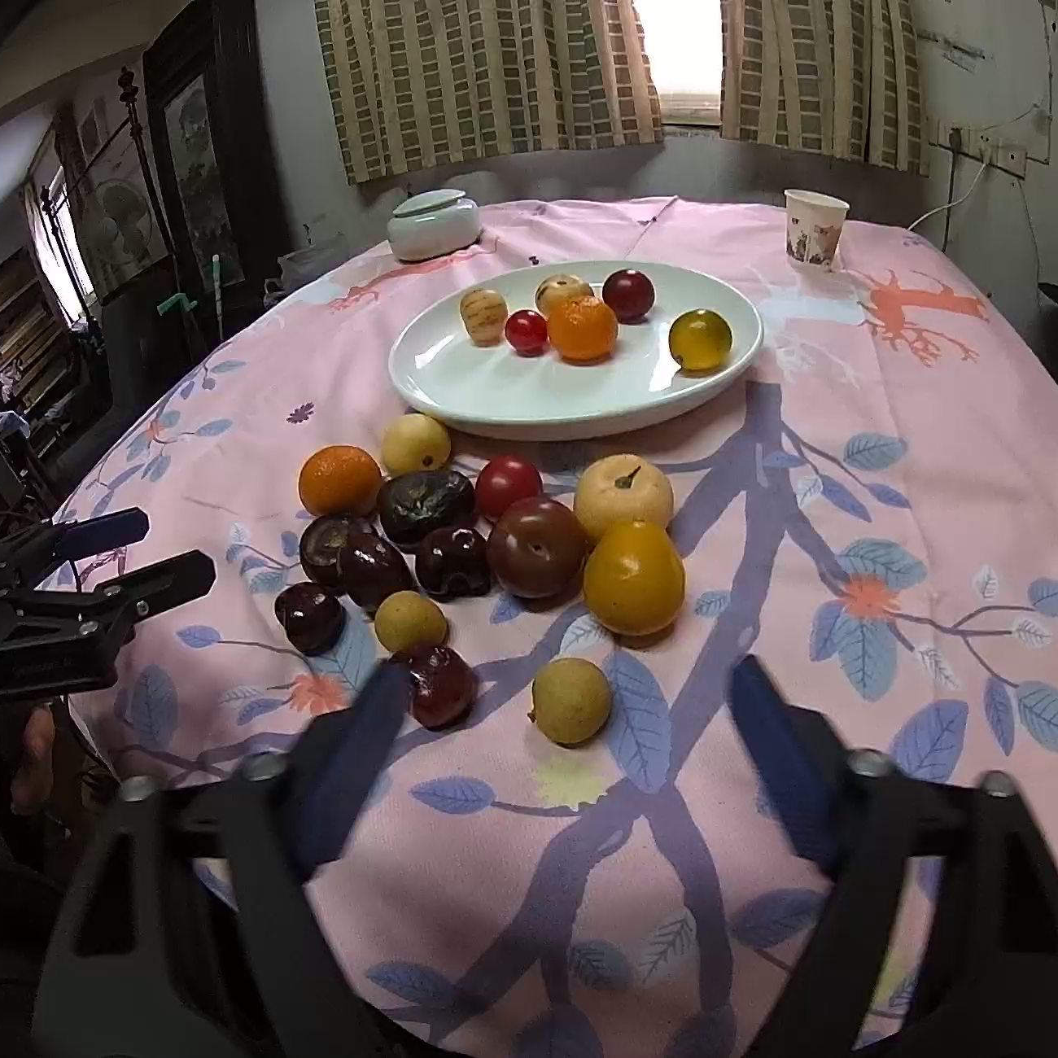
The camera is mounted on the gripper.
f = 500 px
Which one is more in the foreground, the orange near (338, 479) or the white oval plate near (492, 391)?

the orange

The small yellow fruit near (569, 692): how wide?

about 2.6 centimeters

camera to the small yellow fruit near (569, 692) distance pls

about 15.6 centimeters

How far is it from the white oval plate near (492, 391) over to the small yellow fruit near (569, 692)?

about 22.2 centimeters

